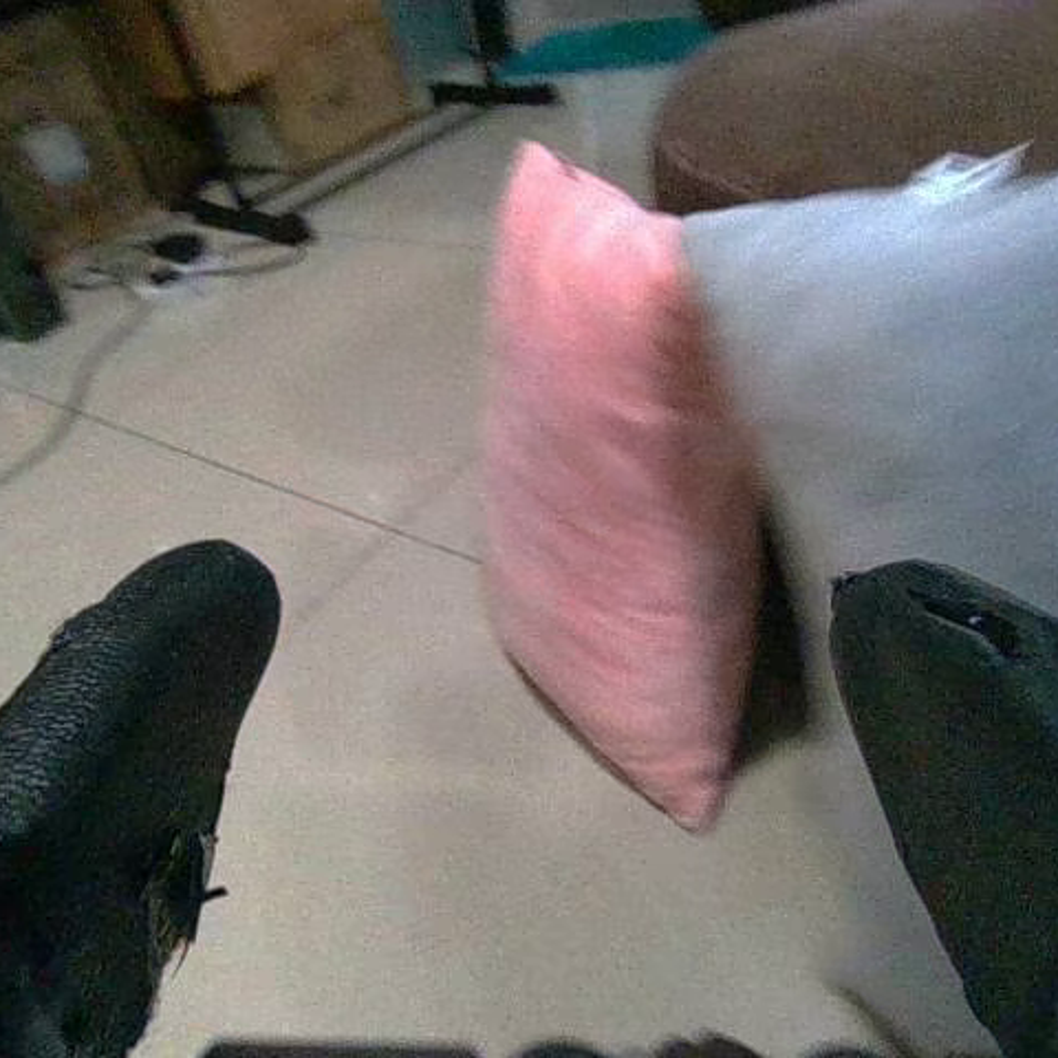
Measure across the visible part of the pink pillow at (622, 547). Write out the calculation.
Physical size ≈ 36.7 cm
Edges: (622, 192), (622, 774)
Apparent size = 774 − 192 = 582 px
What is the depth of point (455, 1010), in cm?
53.9
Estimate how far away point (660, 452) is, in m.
0.44
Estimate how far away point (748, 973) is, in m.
0.52
